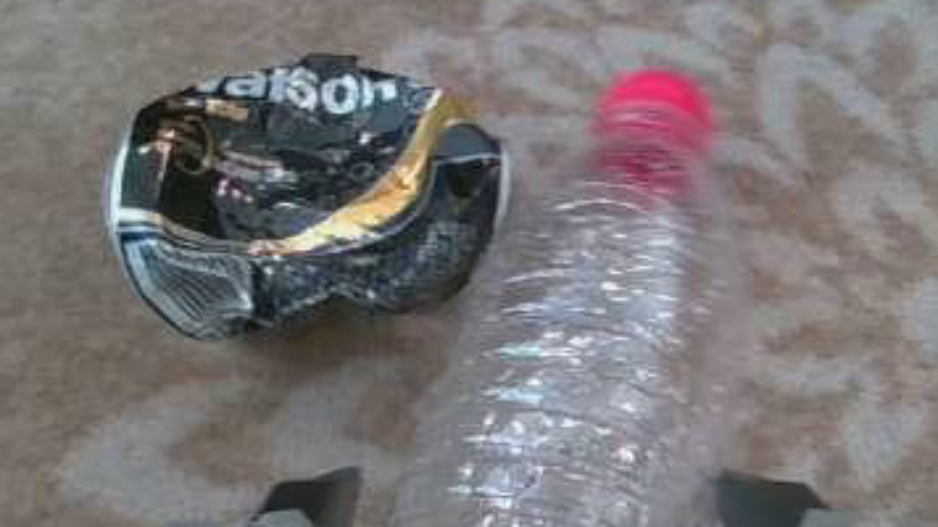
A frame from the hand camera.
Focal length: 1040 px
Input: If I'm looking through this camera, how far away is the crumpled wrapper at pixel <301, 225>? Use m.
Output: Roughly 0.260 m from the viewpoint.
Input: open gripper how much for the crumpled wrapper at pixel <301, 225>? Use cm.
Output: The crumpled wrapper at pixel <301, 225>: about 10.0 cm.
